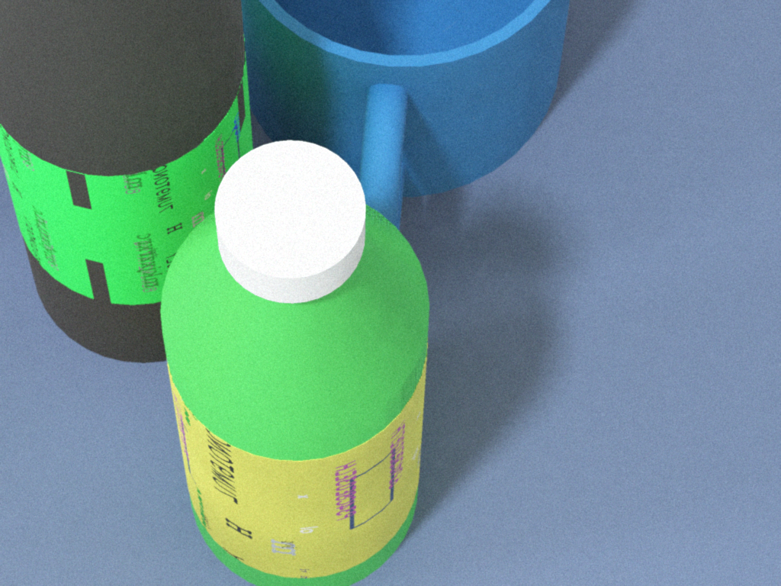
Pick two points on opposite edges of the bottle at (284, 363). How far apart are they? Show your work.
Physical span ≈ 5.6 cm
Edge pixels: (167, 363), (425, 363)
Span in the image = 425 − 167 = 258 px
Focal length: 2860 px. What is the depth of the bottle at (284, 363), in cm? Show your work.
Depth = focal length × physical span / span in the image = 2860 × 5.6 / 258 = 62.1 cm
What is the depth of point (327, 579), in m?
0.71
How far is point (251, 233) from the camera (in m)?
0.57
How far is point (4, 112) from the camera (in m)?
0.63
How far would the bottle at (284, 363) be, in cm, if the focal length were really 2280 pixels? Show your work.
Depth = focal length × physical span / span in the image = 2280 × 5.6 / 258 = 49.5 cm
